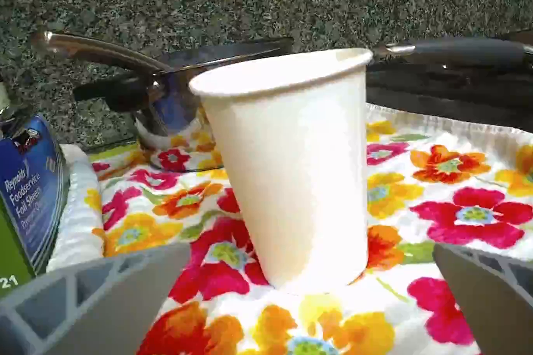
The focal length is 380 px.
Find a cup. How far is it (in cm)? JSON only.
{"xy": [292, 169], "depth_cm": 15.1}
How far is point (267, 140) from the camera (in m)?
0.144
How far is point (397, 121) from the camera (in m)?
0.409
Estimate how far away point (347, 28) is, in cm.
70.7
